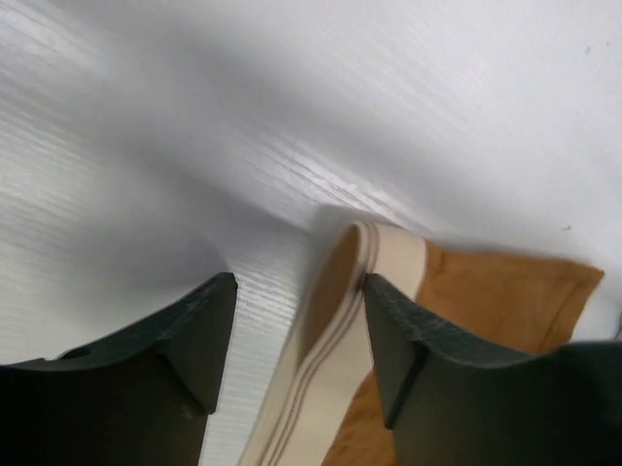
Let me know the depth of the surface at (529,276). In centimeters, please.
22.1cm
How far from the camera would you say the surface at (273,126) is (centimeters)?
14.4cm
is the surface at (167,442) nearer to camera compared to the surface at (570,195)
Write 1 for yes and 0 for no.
1
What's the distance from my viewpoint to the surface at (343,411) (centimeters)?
19.4cm
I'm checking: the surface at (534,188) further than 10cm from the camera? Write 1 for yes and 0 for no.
1
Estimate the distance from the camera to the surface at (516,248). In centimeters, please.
21.8cm
